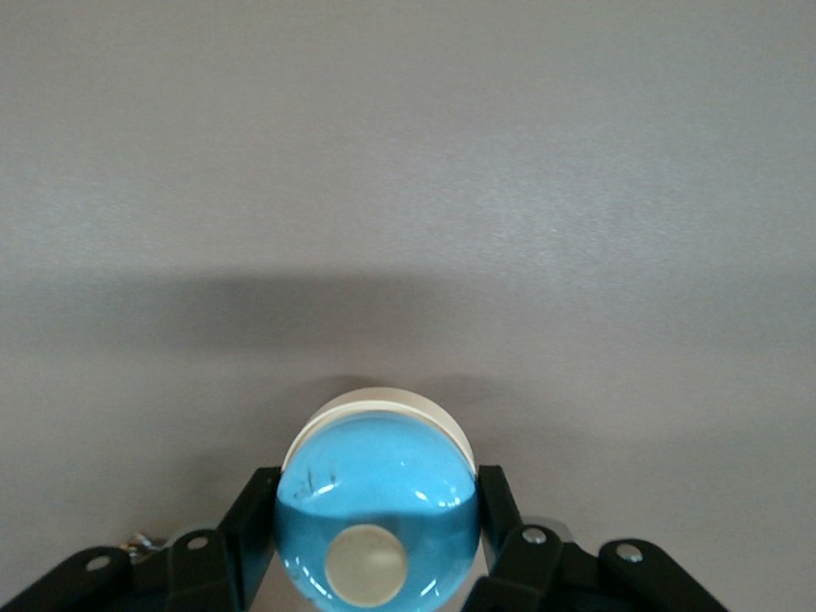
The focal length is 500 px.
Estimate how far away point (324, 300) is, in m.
0.190
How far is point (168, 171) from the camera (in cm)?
18.6
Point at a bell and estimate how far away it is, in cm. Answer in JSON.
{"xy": [378, 513], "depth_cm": 12.3}
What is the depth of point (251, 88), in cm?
18.3
